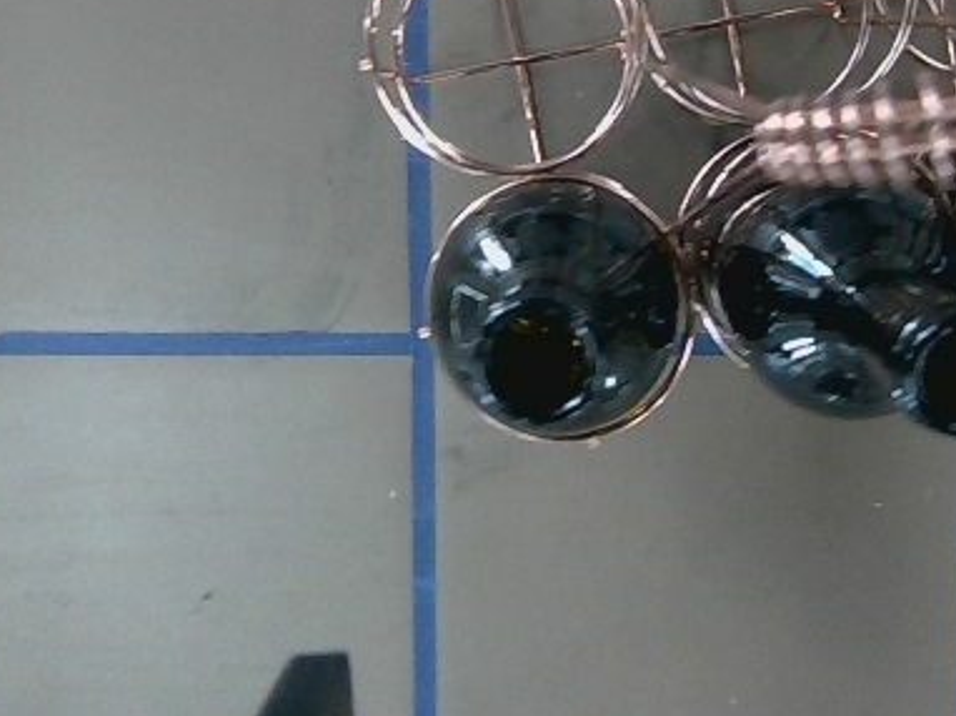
How far are the pincers' tips from the bottle at (x=561, y=306)? A rough figure will do. Reply in plain English.
Around 84 millimetres to the bottle at (x=561, y=306).
